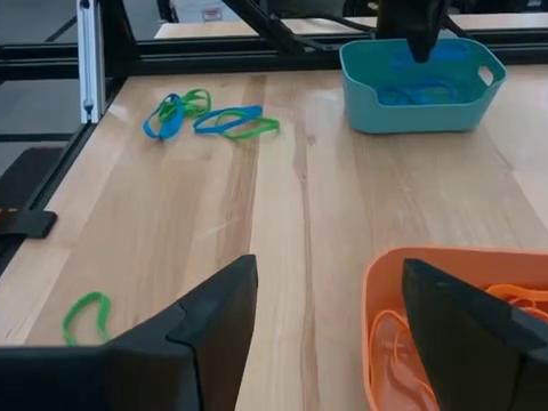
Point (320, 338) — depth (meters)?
I'd say 0.231 m.
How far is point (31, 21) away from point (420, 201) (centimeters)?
Around 375.6 cm, point to point.
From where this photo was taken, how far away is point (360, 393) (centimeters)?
The camera is 20.6 cm from point (360, 393).
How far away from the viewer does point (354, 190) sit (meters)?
Maybe 0.324 m.
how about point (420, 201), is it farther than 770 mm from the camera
No.
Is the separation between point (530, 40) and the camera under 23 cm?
No.
